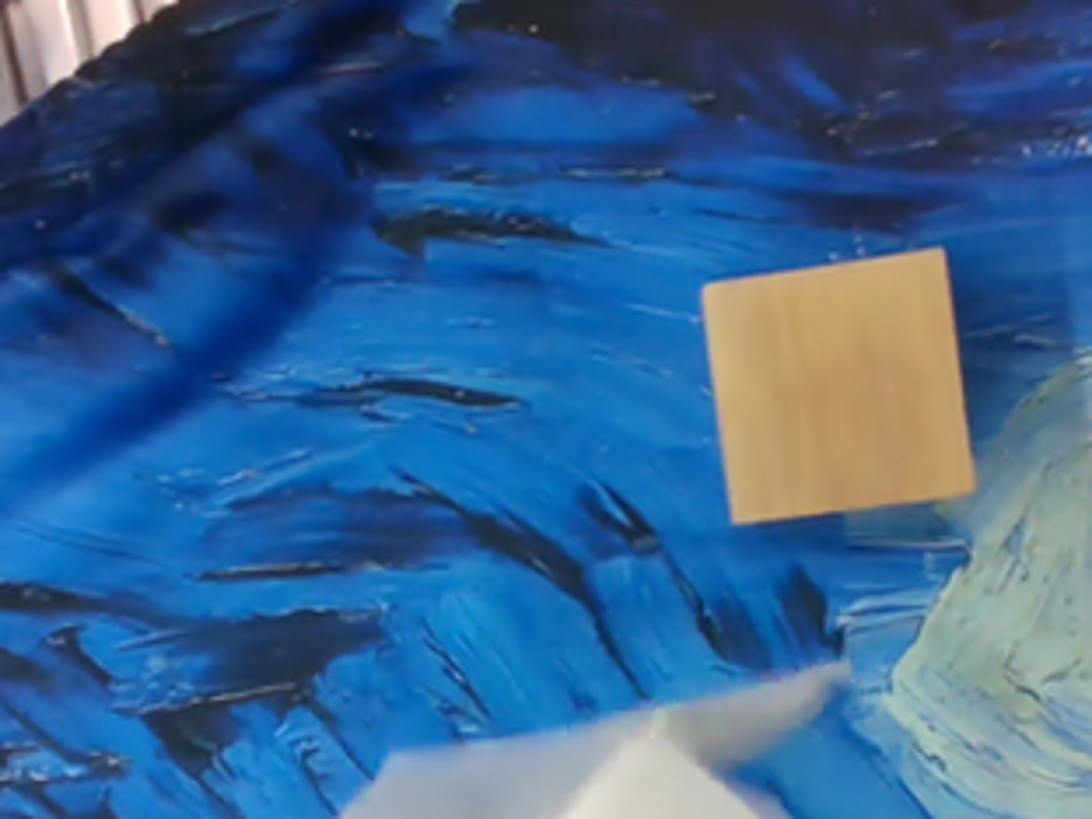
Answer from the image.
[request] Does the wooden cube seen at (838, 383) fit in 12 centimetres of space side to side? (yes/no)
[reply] Yes
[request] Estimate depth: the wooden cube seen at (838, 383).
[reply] About 0.382 metres
